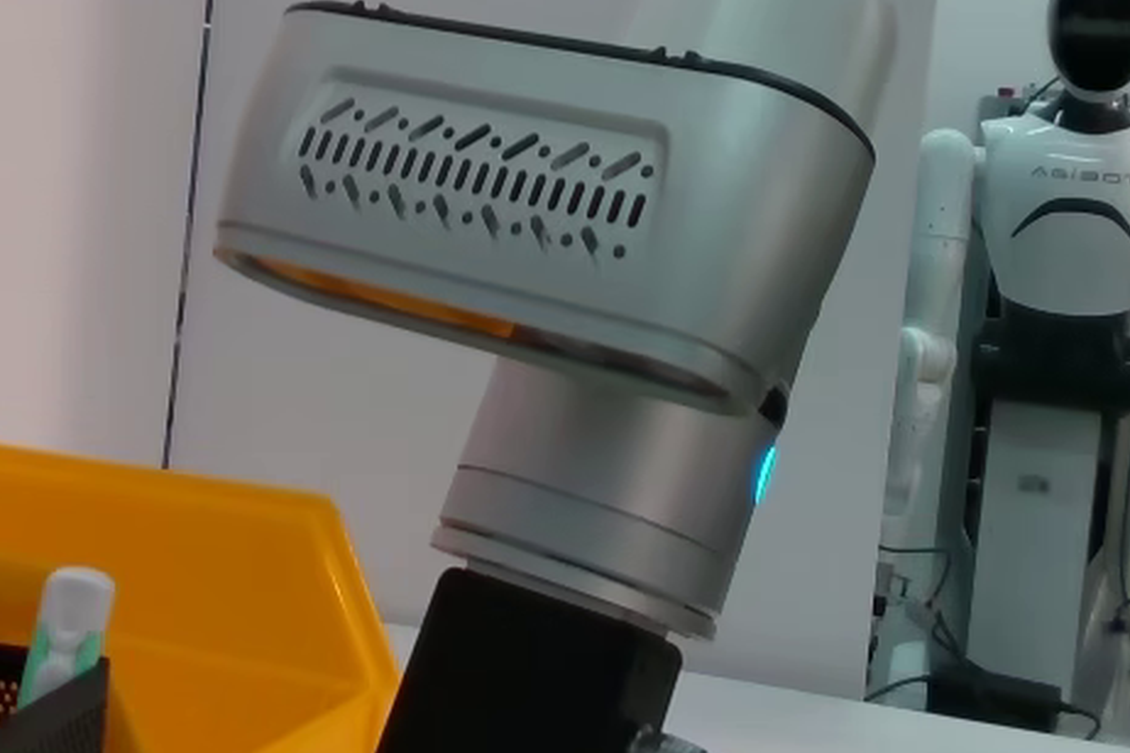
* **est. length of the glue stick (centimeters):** 3
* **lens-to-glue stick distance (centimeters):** 34
